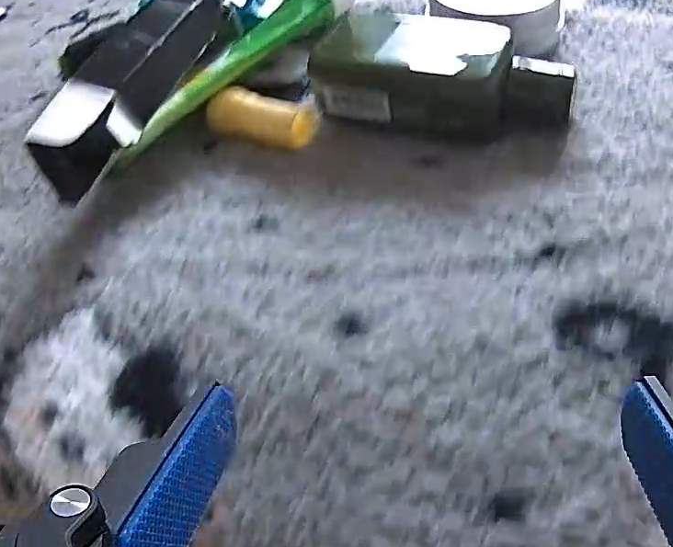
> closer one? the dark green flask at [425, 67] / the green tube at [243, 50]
That would be the dark green flask.
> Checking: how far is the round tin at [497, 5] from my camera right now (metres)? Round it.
It's about 0.23 m away.
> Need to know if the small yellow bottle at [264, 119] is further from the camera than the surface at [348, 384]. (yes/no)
yes
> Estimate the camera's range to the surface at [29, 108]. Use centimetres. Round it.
Looks like 30 cm.
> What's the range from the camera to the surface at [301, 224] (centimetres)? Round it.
I'd estimate 19 cm.
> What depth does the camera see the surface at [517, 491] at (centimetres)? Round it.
It's roughly 12 cm from the lens.
